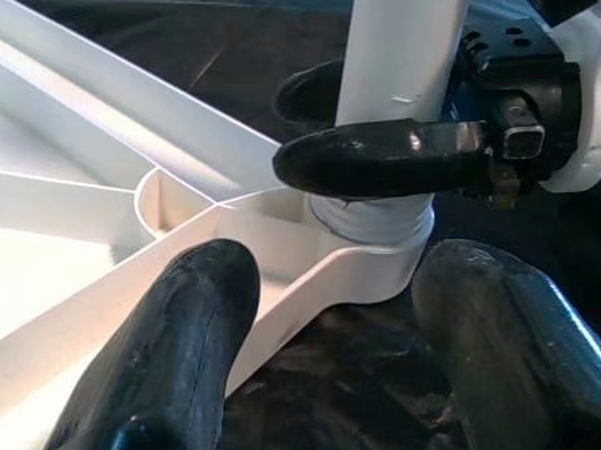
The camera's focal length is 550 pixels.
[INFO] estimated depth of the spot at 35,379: 0.162 metres
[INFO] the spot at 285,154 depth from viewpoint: 0.190 metres
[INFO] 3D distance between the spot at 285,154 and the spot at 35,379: 0.107 metres
